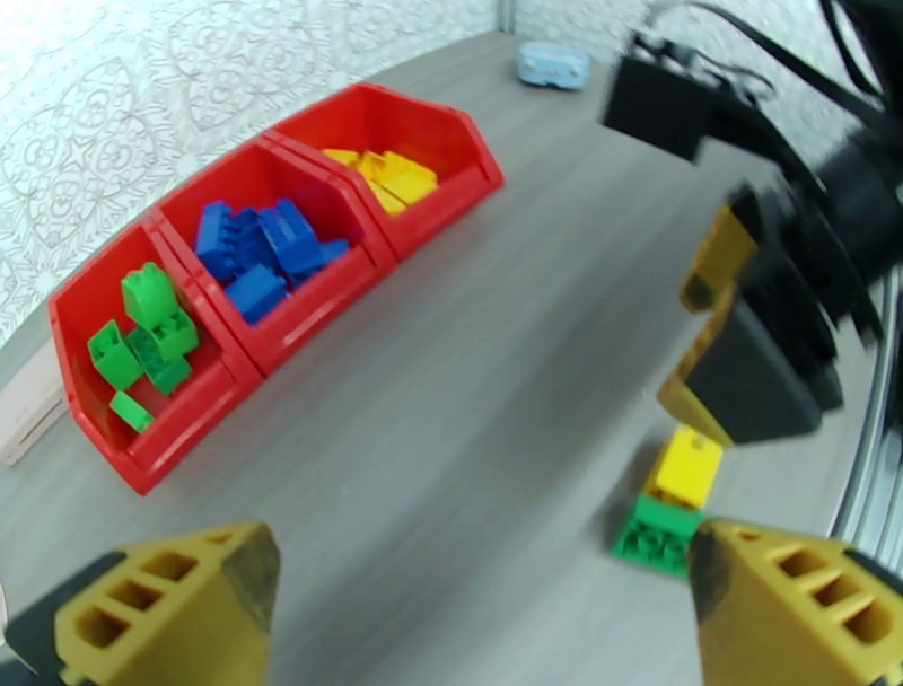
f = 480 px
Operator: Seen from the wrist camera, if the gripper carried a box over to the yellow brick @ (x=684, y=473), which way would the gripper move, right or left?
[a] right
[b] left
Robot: [a]
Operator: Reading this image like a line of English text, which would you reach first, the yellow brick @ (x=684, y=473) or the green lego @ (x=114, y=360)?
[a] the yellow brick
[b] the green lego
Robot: [b]
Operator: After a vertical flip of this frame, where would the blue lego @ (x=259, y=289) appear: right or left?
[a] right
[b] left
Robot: [b]
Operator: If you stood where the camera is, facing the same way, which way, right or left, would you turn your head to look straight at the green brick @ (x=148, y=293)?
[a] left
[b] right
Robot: [a]
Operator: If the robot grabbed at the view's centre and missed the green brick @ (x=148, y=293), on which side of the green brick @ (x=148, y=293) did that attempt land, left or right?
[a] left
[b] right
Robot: [b]
